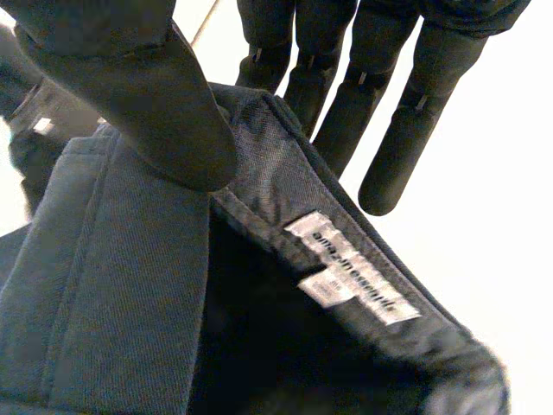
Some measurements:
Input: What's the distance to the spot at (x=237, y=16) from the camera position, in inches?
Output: About 33.2 inches from the camera.
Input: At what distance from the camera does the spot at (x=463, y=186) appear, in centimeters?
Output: Depth: 61.4 centimeters.
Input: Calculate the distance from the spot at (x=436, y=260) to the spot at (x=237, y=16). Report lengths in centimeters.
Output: It's about 72.6 centimeters.
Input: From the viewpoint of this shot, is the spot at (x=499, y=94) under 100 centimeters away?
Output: yes
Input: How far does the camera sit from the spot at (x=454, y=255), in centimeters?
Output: Approximately 61.6 centimeters.
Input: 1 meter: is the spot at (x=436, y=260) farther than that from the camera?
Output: no
